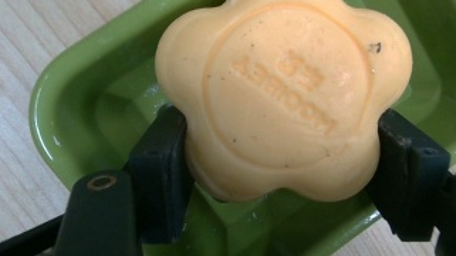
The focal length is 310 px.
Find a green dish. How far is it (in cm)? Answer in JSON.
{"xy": [253, 243], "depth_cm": 11.1}
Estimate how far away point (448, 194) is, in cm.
6.8
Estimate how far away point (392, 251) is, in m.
0.136
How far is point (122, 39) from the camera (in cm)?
7.8
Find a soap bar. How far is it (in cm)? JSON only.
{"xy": [284, 63], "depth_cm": 6.3}
